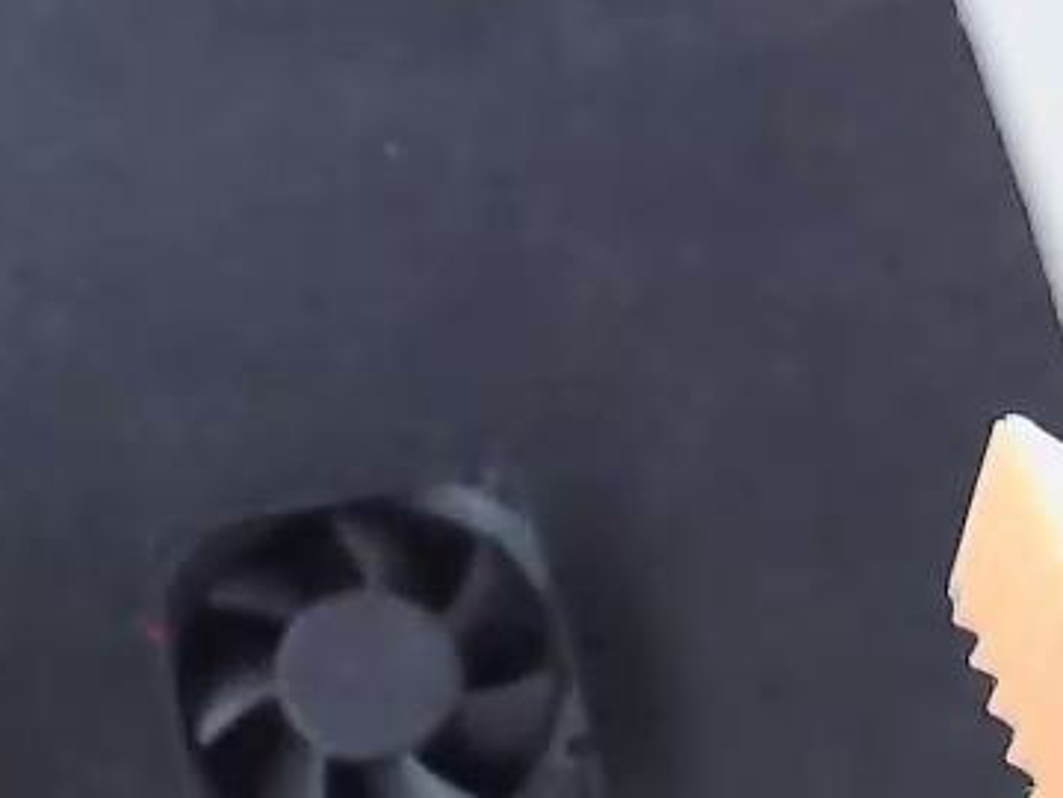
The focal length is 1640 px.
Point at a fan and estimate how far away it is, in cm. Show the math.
Position in the image: (370, 669)
Edge pixels: (185, 714), (557, 634)
Size in pixels = sqrt((557 - 185)**2 + (714 - 634)**2) = 381 px
Actual size ~ 9.0 cm
Distance from the camera = focal length * actual size / size in pixels = 1640 * 9.0 / 381 = 38.7 cm
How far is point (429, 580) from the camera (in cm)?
38.2
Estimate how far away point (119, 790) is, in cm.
38.2
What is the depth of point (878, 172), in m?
0.469
